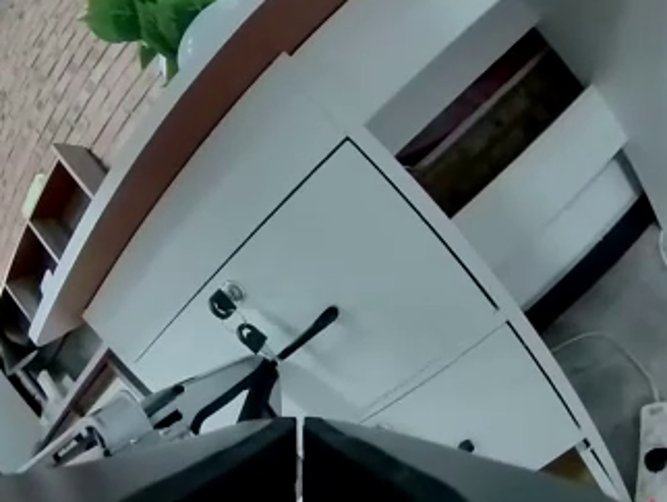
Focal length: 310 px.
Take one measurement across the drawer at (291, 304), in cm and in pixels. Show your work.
Real size ≈ 17.4 cm
Opposite edges: (238, 251), (383, 397)
Size in the image = √((383 − 238)² + (397 − 251)²) = 206 px
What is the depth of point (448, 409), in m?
0.245
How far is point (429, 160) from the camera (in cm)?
69.7
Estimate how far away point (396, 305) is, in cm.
23.2
